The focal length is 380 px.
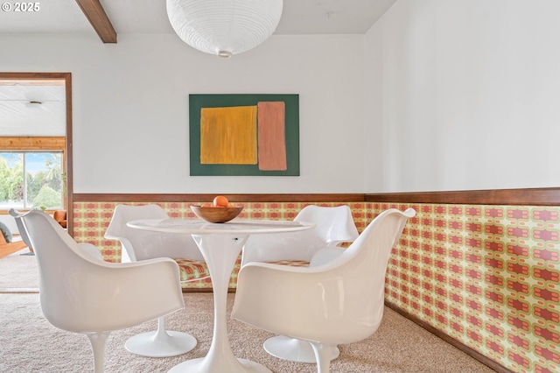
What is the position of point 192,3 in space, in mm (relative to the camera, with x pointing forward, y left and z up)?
(1819, 426, 884)

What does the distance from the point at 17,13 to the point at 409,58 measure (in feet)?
10.8

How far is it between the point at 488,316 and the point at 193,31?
216 centimetres

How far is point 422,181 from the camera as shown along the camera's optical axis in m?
2.70

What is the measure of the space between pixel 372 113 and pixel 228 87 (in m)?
1.40

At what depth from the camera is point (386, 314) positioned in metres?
2.90

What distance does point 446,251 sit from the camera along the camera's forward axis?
2346 millimetres

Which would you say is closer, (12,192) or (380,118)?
(380,118)

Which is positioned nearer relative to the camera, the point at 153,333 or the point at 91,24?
the point at 153,333

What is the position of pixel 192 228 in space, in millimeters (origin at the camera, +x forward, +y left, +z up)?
(1523, 357, -172)

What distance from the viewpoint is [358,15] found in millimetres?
3316

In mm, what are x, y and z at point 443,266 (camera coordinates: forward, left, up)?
(2387, -1037, -509)

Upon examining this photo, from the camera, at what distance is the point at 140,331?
2492mm

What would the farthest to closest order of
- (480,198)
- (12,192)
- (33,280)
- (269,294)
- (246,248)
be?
(12,192)
(33,280)
(246,248)
(480,198)
(269,294)

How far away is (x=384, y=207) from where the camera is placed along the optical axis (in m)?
3.22

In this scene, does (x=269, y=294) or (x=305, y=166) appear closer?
(x=269, y=294)

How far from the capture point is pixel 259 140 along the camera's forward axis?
3.62 m

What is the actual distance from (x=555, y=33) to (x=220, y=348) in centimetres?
211

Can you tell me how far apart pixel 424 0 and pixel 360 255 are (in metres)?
2.17

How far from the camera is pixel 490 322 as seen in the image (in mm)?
1988

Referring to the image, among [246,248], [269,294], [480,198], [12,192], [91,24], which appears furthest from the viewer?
[12,192]

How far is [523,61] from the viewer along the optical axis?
1793mm

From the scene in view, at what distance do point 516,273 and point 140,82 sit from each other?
3.39 meters
